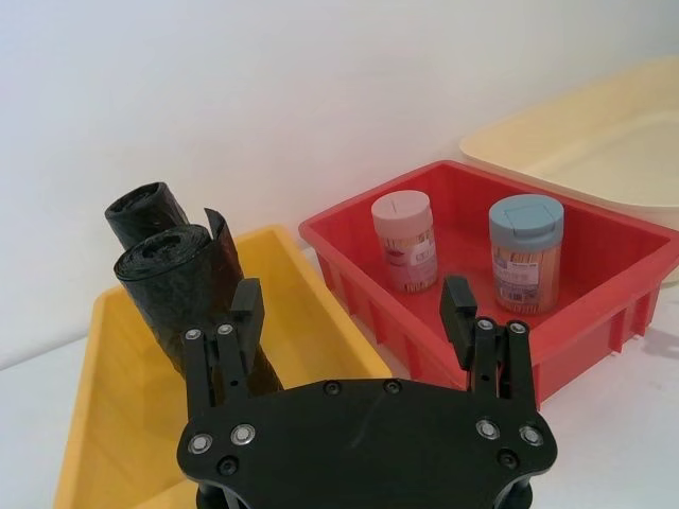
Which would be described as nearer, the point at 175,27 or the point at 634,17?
the point at 175,27

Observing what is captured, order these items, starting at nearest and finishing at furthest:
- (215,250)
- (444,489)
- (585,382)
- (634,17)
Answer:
(444,489)
(215,250)
(585,382)
(634,17)

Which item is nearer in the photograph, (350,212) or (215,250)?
(215,250)

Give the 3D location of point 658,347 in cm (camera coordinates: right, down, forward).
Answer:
(23.2, 6.6, 30.0)

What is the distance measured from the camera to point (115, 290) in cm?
39.6

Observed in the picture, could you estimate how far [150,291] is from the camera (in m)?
0.198

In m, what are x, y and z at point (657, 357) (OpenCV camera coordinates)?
(0.226, 0.072, 0.292)

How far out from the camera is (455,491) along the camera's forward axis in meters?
0.090

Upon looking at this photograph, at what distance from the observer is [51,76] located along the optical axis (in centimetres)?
35.0

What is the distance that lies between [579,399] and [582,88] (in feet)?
1.460

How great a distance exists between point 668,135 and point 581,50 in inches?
6.39

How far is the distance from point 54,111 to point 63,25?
0.070m

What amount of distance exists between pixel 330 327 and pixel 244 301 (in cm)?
14.7

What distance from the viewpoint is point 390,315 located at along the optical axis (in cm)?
27.5

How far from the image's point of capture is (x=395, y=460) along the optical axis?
0.315ft

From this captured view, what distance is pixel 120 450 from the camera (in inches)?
11.05

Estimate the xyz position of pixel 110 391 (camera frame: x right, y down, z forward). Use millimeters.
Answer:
(-170, 101, 308)

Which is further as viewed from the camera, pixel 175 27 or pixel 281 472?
pixel 175 27

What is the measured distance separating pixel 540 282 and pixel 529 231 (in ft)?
0.159

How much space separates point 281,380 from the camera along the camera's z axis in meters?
0.344

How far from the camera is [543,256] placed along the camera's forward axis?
30.7cm

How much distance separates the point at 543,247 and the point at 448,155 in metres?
0.259

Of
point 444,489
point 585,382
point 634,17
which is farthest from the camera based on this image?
point 634,17
